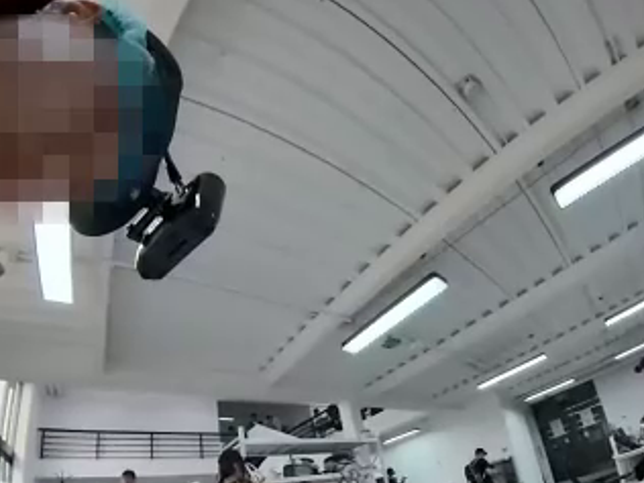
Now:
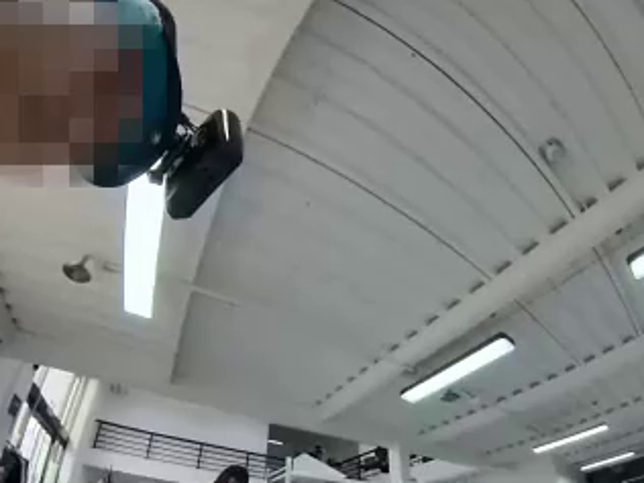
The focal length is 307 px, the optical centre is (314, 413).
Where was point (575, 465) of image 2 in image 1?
[520, 398]
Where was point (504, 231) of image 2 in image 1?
[426, 170]
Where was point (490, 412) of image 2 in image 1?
[431, 355]
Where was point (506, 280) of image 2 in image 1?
[433, 220]
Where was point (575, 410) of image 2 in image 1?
[513, 344]
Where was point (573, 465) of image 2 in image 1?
[518, 398]
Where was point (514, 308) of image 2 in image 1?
[443, 247]
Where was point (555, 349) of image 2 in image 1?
[487, 285]
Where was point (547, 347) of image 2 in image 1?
[479, 284]
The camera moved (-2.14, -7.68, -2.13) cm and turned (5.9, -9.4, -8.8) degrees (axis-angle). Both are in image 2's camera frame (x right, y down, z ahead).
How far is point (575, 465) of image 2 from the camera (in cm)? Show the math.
Same point in image 1: (520, 398)
Lens distortion: too large to triangulate
Depth ≈ 468.8 cm
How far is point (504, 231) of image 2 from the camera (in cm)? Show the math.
Same point in image 1: (426, 170)
Lens distortion: too large to triangulate
Depth ≈ 167.0 cm
